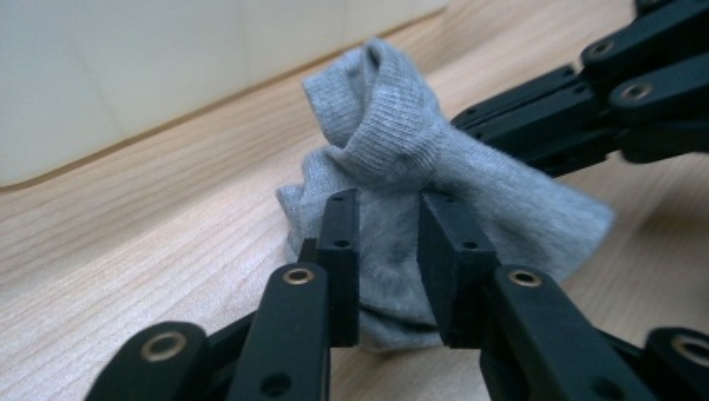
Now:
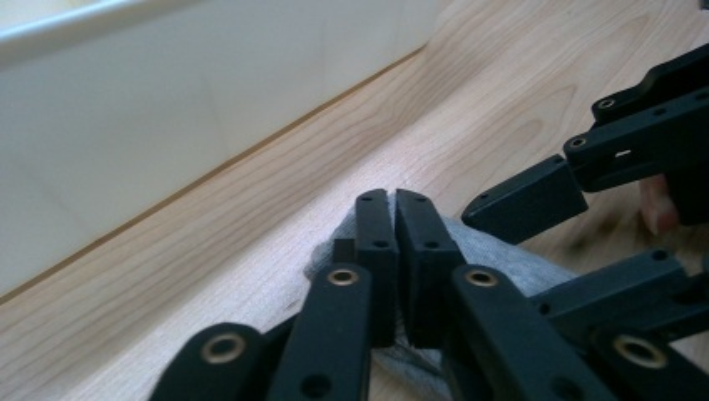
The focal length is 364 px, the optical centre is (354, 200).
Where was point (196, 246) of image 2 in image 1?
[216, 157]
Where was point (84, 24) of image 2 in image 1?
out of view
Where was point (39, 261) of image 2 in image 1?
[75, 149]
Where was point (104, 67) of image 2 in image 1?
out of view
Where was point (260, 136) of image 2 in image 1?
[281, 68]
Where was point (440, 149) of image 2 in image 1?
[450, 99]
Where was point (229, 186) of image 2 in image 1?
[249, 110]
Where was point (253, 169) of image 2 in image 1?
[272, 99]
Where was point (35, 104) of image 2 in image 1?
out of view
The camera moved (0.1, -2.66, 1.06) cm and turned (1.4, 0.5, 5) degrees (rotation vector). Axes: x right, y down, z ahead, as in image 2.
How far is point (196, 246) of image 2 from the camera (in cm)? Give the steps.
Match in image 1: (216, 157)
Lens distortion: small
With the camera's turn undone = (216, 157) rotated by (-1.4, -0.5, -5) degrees = (210, 178)
Parallax in y = 178 - 246 = -68 px
Pixels from centre = 178 - 200 = -22 px
Depth = (focal length * move down - pixels from centre * move ahead) / parallax = (364 * (-2.66) - (-22) * 1.06) / (-68) = (-968.24 - (-23.32)) / (-68) = -944.92 / (-68) = 13.9 cm
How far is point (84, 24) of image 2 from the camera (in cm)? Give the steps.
Match in image 1: out of view, so can't triangulate
Depth by eye ≈ 8.8 cm
